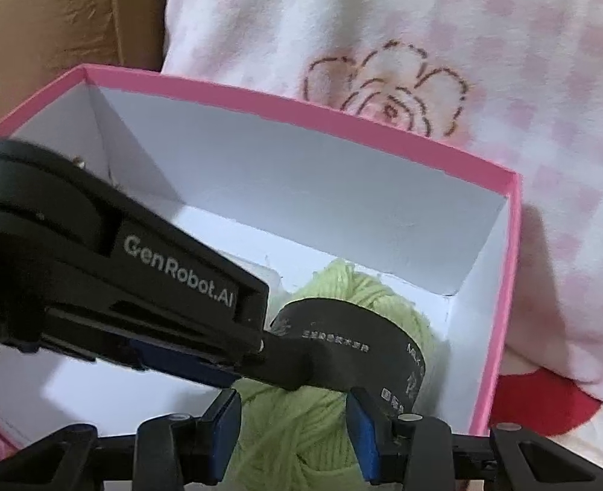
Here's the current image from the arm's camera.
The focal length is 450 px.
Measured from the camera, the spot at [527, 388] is 232 millimetres away.
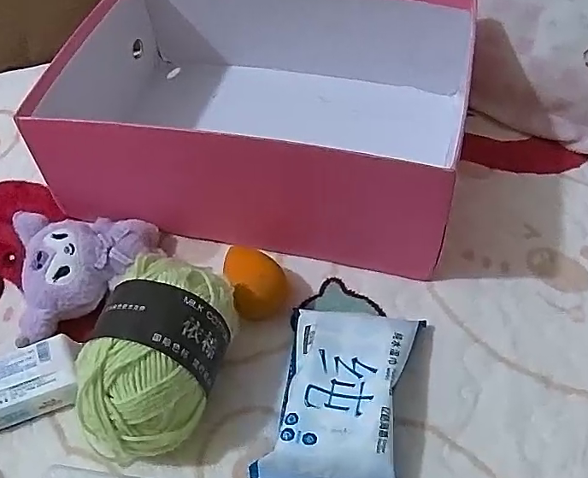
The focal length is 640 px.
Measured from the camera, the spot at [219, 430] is 357 millimetres away.
